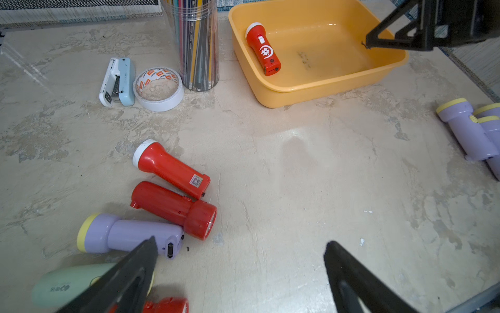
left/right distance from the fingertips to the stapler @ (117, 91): left 23.6 cm
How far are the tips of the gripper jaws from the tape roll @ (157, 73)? 38.5 cm
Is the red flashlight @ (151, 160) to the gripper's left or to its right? left
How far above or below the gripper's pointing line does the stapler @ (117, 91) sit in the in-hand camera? up 3.4 cm
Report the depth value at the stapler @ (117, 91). 32.9 cm
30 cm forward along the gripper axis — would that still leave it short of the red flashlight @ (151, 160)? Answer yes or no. no
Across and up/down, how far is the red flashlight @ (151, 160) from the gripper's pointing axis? left 13.7 cm, then down 4.1 cm
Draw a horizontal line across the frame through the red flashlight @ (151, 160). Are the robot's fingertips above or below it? below
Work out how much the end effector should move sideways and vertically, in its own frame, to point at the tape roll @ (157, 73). left 18.0 cm, then up 6.0 cm
